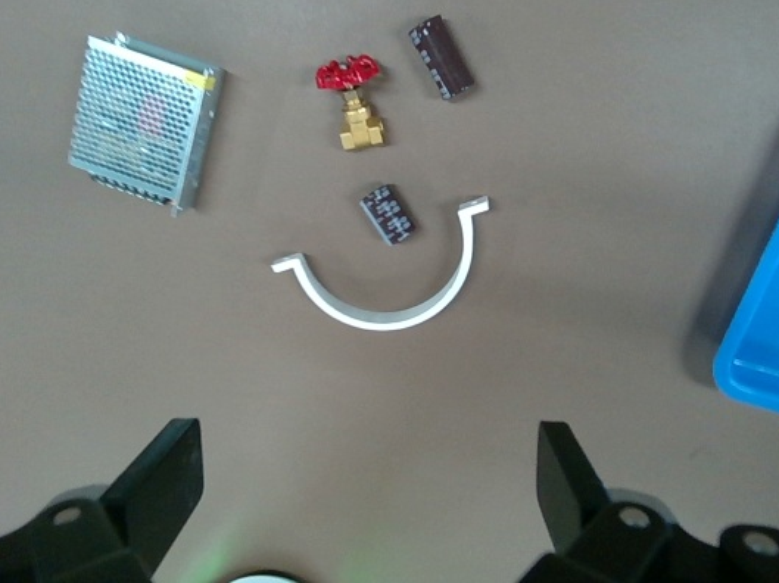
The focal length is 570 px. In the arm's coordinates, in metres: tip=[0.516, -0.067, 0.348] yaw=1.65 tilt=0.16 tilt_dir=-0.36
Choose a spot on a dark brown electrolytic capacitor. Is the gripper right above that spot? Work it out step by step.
Dark brown electrolytic capacitor: pixel (432, 37)
Where the gripper would land: (421, 213)
Error right in the picture ~ 0.012 m
Error up in the picture ~ 0.146 m
Picture right, in the arm's axes = (cos(yaw), sin(yaw)) = (cos(1.65), sin(1.65)) = (-0.079, 0.997)
Picture up, in the arm's axes = (-sin(yaw), cos(yaw)) = (-0.997, -0.079)
Move = error right * picture right + error up * picture up = 0.012 * (-0.079, 0.997) + 0.146 * (-0.997, -0.079) = (-0.147, 0.000) m
Goal = tip + move = (0.516, -0.067) + (-0.147, 0.000) = (0.369, -0.067) m
Length of the move = sqrt((-0.147)**2 + 0.000**2) = 0.147 m
Lined up (within 0.02 m)? 0.147 >= 0.02, so no
